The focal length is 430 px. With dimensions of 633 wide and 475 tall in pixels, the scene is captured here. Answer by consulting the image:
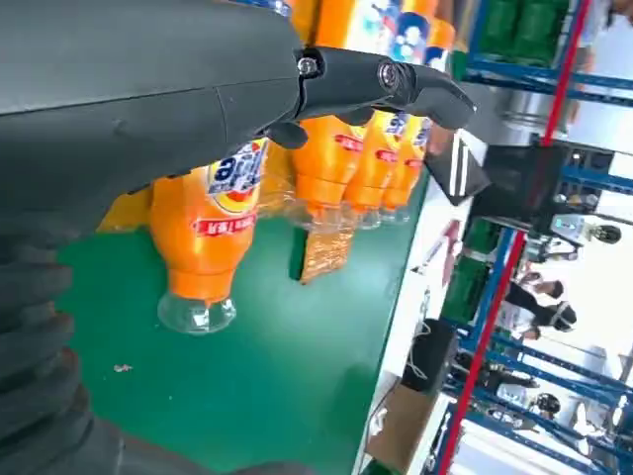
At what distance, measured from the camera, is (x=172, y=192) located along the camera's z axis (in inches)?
12.95

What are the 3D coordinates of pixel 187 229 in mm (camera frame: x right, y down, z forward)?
(-98, -6, 338)

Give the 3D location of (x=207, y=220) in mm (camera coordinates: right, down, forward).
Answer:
(-84, -13, 340)

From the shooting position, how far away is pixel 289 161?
1.575ft

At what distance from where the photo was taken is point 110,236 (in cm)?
34.5

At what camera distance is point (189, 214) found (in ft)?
1.094

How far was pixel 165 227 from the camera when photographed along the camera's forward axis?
339mm

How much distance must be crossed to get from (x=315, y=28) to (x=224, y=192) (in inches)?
9.50

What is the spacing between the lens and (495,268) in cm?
250.5

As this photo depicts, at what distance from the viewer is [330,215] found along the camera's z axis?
49.3 cm

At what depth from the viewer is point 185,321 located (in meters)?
0.387

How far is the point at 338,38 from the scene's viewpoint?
1.424 ft

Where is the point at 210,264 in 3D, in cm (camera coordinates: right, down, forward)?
(-8.6, 2.2, 35.9)
